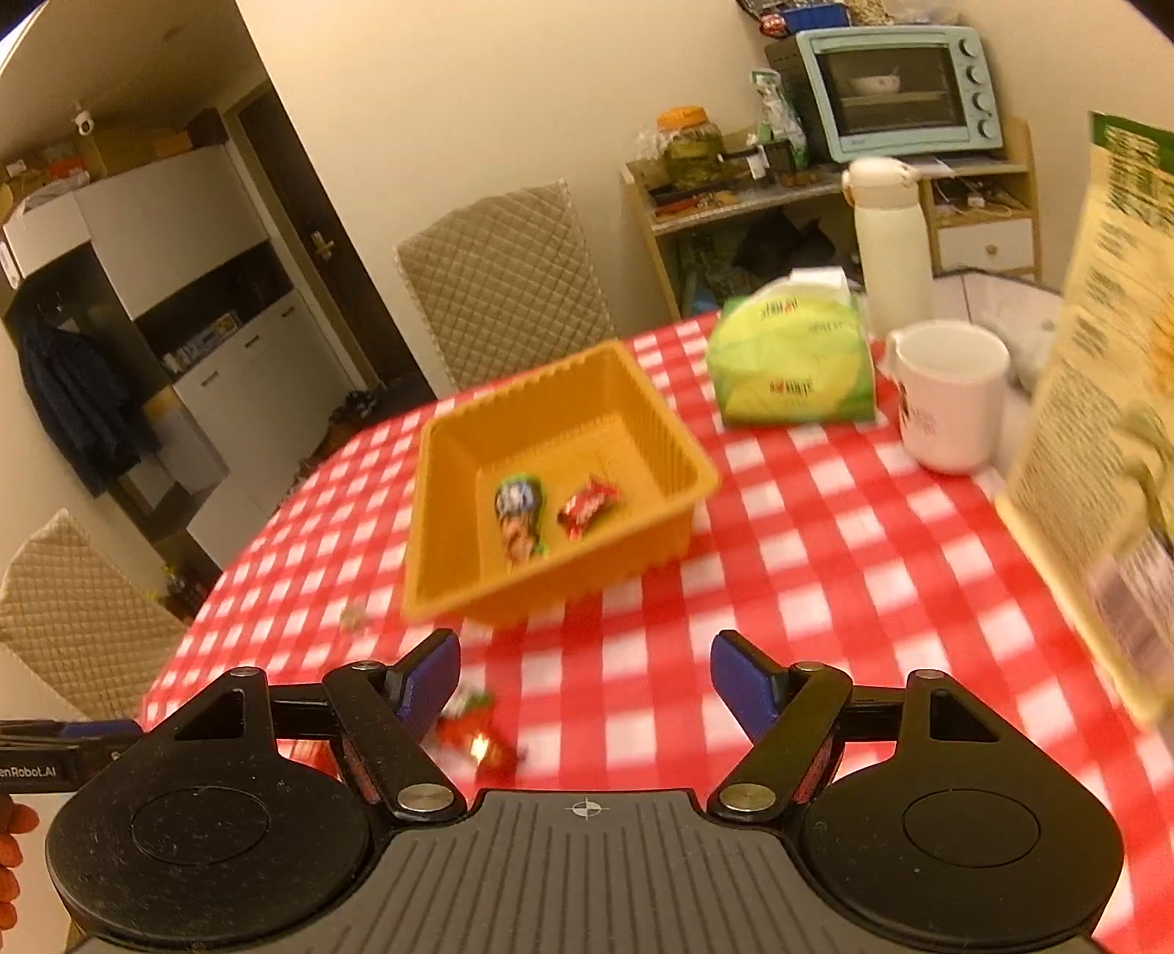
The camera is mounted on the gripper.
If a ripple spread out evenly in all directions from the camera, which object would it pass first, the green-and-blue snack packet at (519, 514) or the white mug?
the white mug
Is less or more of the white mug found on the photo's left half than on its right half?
less
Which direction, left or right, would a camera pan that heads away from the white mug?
left
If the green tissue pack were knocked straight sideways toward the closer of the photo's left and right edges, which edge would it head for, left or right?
right
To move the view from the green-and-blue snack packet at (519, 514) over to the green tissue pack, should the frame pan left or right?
right
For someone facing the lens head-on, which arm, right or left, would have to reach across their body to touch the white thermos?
right
